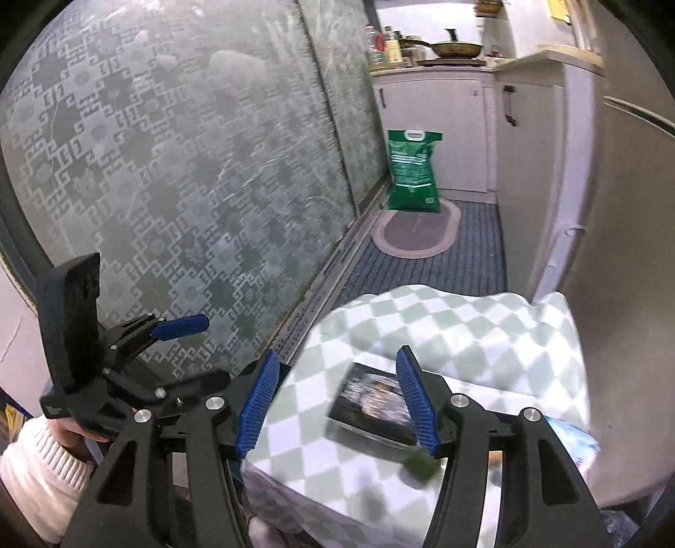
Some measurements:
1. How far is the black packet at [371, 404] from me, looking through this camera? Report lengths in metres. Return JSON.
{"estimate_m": 0.179}
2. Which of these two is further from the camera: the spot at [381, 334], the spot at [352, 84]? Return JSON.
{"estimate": "spot at [352, 84]"}
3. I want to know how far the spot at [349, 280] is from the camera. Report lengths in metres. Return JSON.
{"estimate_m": 0.994}
